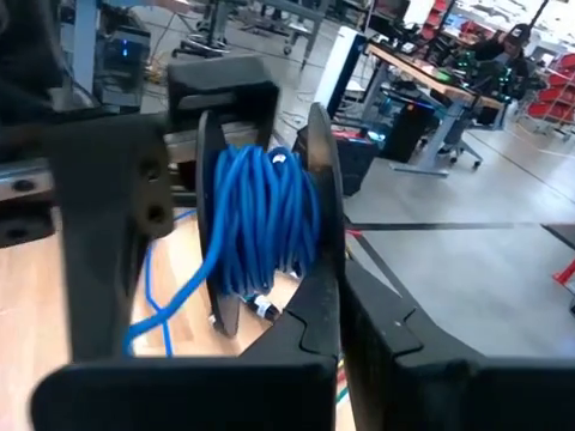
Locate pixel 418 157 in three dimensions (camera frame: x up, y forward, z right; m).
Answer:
(0.540, 3.516, 1.216)

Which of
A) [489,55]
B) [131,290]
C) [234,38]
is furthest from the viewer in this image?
[234,38]

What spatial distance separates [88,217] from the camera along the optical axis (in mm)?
100

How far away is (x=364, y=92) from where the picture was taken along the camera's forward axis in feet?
12.17

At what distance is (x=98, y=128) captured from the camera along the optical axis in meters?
0.10

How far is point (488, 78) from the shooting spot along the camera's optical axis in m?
3.07

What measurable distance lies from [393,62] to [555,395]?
134.67 inches

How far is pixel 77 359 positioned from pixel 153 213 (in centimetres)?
5.5

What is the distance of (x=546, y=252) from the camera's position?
280.2cm

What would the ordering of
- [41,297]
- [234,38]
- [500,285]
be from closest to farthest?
1. [41,297]
2. [500,285]
3. [234,38]

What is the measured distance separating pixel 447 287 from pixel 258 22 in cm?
455.4

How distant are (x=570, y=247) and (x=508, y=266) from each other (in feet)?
3.51

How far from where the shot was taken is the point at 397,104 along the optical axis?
10.684ft

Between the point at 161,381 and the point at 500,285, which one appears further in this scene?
the point at 500,285

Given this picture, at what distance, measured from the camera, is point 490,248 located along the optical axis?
2571 millimetres

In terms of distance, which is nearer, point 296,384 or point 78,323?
point 296,384

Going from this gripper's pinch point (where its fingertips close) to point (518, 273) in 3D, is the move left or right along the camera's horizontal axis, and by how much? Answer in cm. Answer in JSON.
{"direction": "right", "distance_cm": 145.6}

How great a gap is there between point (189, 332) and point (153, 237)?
0.28 meters

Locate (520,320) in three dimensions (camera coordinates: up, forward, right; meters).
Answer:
(-0.551, 1.973, 1.226)

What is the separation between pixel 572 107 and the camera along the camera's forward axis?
5.14 meters

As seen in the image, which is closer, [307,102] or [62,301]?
[62,301]

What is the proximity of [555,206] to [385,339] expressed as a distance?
14.878ft

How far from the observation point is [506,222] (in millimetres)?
3035

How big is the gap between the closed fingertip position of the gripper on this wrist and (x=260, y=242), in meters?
0.03

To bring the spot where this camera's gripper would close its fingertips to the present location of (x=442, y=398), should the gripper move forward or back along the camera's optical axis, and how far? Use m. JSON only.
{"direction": "back", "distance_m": 0.066}

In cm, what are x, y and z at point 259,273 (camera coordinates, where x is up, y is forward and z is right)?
(-1.8, 11.8, -0.8)

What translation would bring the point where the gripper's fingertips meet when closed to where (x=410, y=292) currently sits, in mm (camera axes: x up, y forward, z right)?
(-362, 1768, 591)
